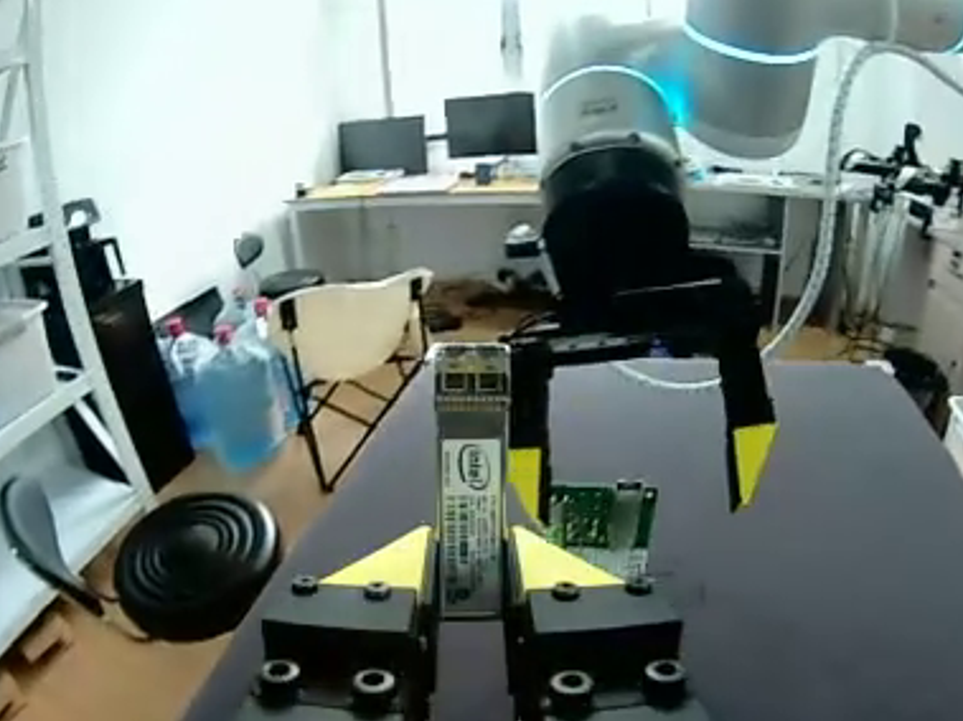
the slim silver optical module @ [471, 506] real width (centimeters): 1.3
